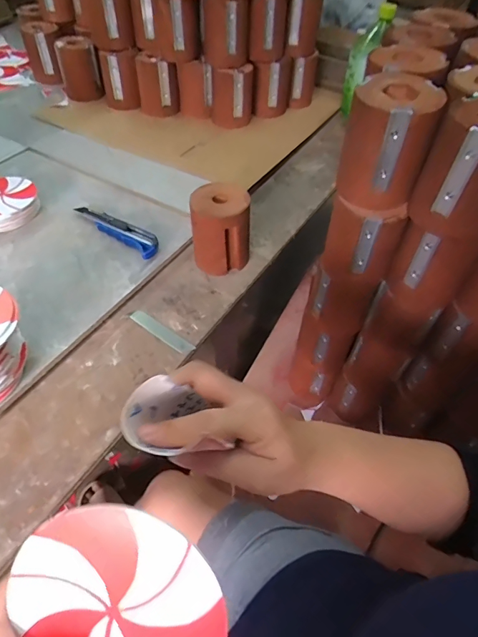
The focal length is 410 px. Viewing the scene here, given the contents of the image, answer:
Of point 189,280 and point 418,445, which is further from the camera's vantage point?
point 189,280

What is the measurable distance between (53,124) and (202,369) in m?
0.805

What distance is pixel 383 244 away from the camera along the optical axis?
436 millimetres

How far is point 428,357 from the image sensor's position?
54.6 cm

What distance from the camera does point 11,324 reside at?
39.5cm

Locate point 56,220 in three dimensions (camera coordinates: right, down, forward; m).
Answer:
(-0.276, -0.149, 0.626)

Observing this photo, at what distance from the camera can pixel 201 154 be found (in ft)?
2.457

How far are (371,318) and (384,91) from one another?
0.261m

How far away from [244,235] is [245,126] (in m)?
0.380

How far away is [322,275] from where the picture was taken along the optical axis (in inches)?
20.32

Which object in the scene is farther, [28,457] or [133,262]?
[133,262]

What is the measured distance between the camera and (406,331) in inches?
20.37

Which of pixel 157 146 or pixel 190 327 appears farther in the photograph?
pixel 157 146

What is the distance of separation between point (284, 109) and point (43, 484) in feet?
2.693

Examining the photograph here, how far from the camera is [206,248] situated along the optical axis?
55.5 centimetres

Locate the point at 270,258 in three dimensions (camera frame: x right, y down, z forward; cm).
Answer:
(4.5, -8.6, 60.0)

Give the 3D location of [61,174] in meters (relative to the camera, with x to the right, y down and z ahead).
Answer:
(-0.304, -0.247, 0.711)

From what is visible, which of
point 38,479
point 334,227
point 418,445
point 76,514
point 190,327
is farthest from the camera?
point 190,327

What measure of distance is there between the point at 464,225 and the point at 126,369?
384mm

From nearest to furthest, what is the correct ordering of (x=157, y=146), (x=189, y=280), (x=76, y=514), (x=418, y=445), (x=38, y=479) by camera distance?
(x=76, y=514), (x=418, y=445), (x=38, y=479), (x=189, y=280), (x=157, y=146)

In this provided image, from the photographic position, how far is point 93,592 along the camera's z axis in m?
0.187

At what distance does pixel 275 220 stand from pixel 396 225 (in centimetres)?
27.3

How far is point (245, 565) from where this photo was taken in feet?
1.450
